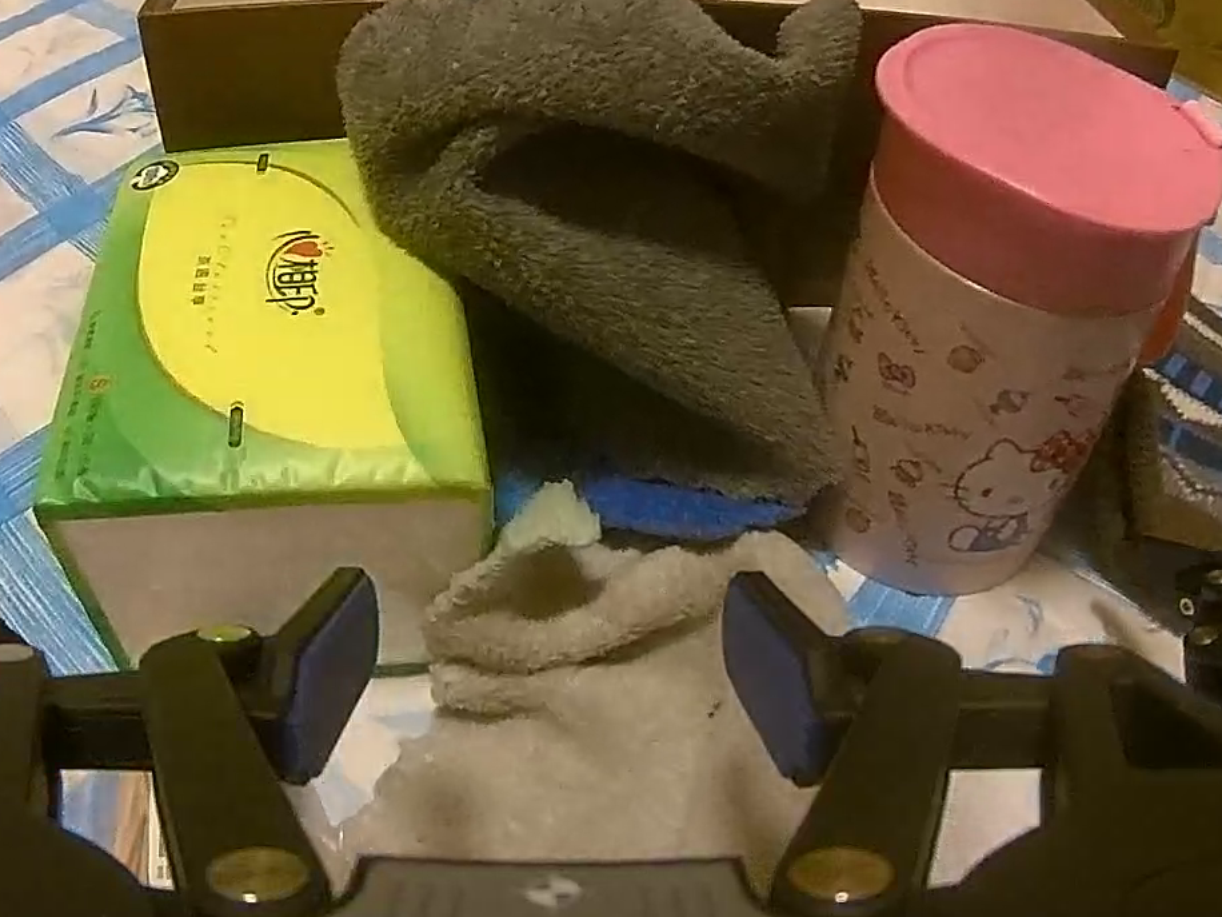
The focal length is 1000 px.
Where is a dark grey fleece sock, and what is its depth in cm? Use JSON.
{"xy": [592, 198], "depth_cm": 24.1}
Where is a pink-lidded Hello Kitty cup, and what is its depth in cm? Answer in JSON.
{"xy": [1006, 331], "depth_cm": 20.8}
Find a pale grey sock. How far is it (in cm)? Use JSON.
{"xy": [566, 638], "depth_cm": 23.1}
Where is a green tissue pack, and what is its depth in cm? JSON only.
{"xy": [259, 358], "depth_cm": 21.6}
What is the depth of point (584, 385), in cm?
26.6
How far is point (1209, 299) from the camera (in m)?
0.37
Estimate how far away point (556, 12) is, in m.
0.24
